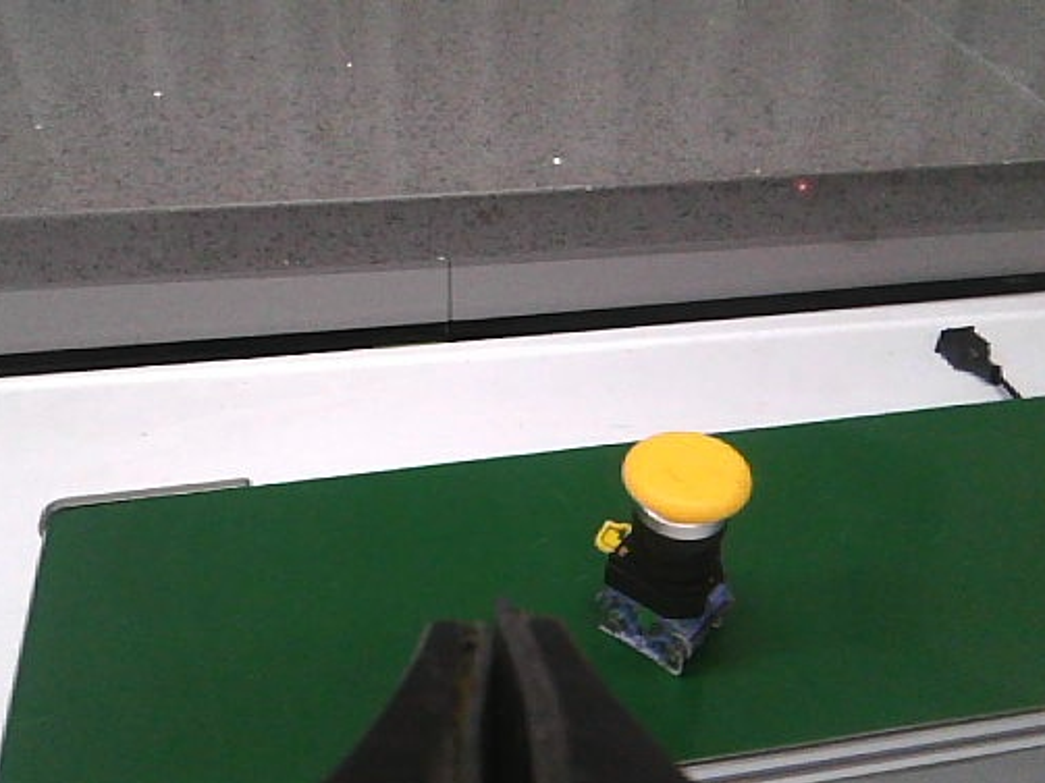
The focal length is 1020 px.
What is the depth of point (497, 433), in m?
0.54
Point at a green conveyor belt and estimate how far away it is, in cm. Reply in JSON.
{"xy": [935, 565], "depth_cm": 37.7}
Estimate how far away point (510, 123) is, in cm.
60.1
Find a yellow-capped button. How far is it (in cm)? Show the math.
Position in the image: (686, 476)
Endpoints: (624, 477), (751, 477)
Size in pixels = 751 − 624 = 127 px
Physical size ≈ 3.7 cm
Depth = focal length × physical size / size in pixels = 1020 × 3.7 / 127 = 29.7 cm
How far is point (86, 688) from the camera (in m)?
0.34
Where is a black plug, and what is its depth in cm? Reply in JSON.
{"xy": [965, 347], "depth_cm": 58.0}
